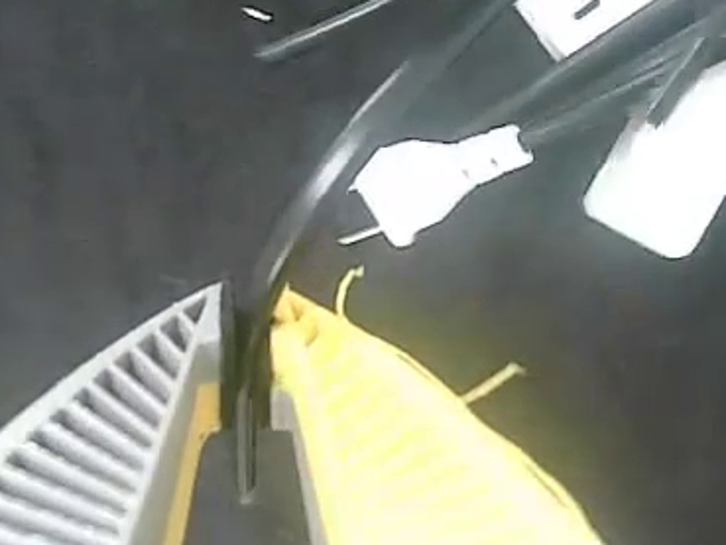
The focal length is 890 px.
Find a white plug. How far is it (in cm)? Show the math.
Pixel: (431, 185)
Edge pixels: (371, 213), (494, 128)
Span in pixels = √((494 − 371)² + (213 − 128)²) = 150 px
True span ≈ 3.5 cm
Depth = focal length × true span ÷ span in pixels = 890 × 3.5 ÷ 150 = 20.8 cm
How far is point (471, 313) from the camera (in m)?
0.215
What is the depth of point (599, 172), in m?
0.204
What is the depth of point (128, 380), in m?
0.105
